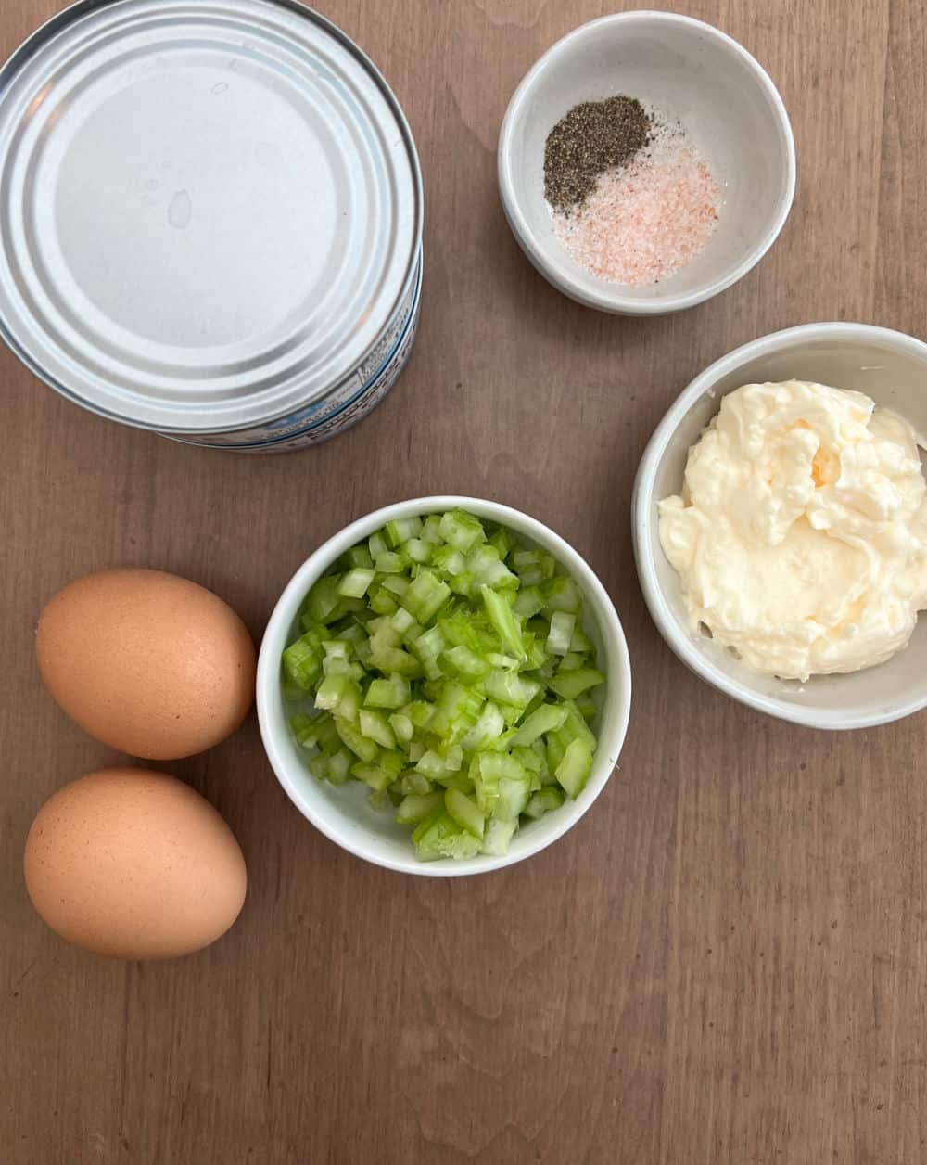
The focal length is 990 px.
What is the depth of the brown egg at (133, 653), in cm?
24.2
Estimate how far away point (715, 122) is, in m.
0.273
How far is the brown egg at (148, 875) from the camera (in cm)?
24.5
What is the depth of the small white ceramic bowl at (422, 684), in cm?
25.0
